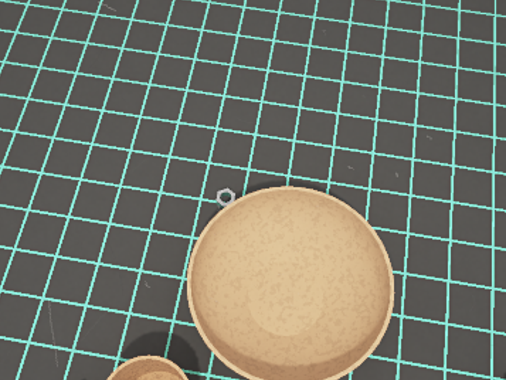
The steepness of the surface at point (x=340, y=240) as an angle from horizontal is 48 degrees.
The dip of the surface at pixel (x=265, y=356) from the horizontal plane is 37 degrees.
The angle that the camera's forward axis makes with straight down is 25 degrees.
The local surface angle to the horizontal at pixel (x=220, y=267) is 42 degrees.
